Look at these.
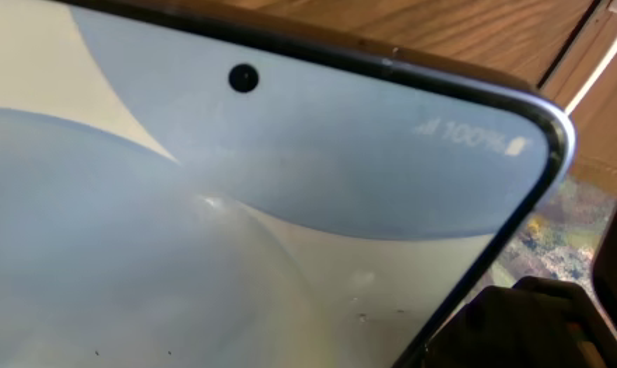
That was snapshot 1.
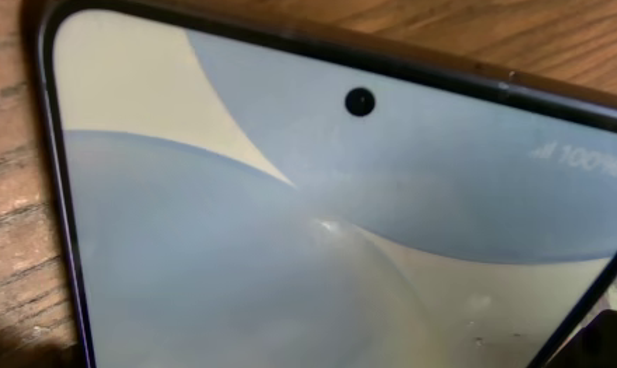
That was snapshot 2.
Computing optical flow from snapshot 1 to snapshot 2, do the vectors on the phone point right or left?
Right.
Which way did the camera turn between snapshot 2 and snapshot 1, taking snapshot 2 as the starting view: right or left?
Right.
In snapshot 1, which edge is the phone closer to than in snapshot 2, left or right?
Left.
